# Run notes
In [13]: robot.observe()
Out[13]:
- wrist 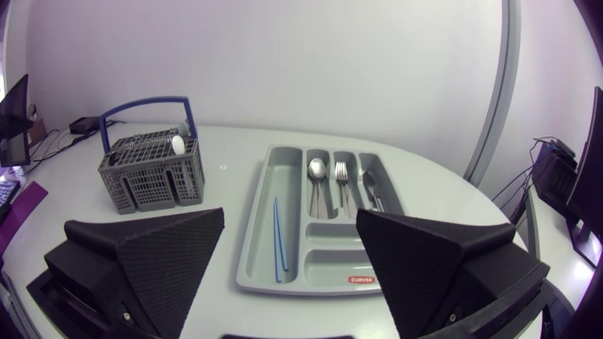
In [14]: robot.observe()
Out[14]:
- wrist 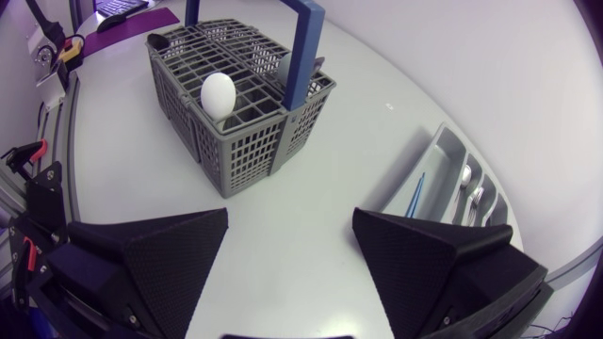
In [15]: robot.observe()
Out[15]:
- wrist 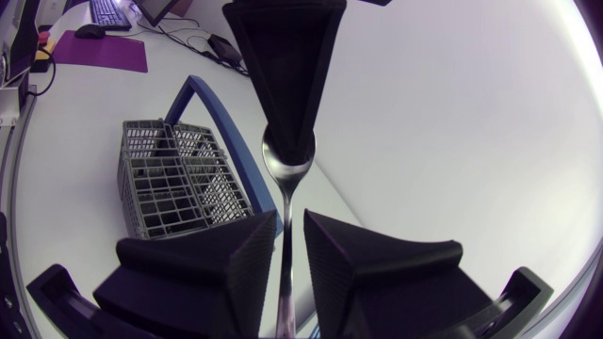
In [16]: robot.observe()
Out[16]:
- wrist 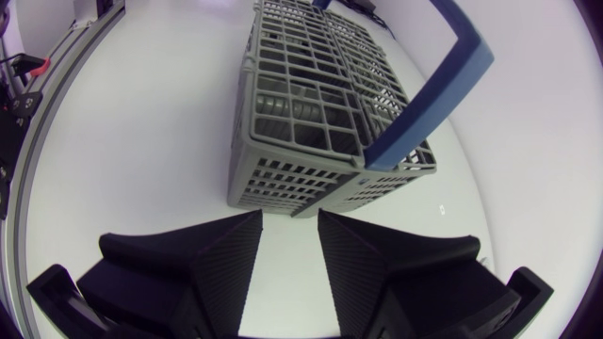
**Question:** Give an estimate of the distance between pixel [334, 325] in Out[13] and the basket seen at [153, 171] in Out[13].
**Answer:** Around 39.1 centimetres.

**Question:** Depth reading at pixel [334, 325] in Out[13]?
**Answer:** Close to 21.8 centimetres.

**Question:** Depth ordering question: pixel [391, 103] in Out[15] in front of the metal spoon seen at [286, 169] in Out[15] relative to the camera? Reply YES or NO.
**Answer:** NO

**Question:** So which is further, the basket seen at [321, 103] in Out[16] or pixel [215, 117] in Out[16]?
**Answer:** It's pixel [215, 117] in Out[16].

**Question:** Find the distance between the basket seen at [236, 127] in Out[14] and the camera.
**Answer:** It's roughly 16.4 centimetres from the lens.

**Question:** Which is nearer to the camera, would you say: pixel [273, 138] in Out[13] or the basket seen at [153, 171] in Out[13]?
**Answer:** That's the basket seen at [153, 171] in Out[13].

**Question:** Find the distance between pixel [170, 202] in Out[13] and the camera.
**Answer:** It's 38.4 centimetres away.

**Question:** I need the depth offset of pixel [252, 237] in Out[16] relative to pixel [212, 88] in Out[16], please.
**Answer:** -15.8 centimetres.

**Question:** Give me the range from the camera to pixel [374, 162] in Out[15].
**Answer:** Around 70.1 centimetres.

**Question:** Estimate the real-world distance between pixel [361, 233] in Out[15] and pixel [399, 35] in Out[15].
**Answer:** Around 80.6 centimetres.

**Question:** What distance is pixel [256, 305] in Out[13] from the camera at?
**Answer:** Somewhere near 24.3 centimetres.

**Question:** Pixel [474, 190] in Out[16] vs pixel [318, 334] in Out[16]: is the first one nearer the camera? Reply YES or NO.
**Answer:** NO

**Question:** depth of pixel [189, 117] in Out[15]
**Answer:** I'd say 50.2 centimetres.

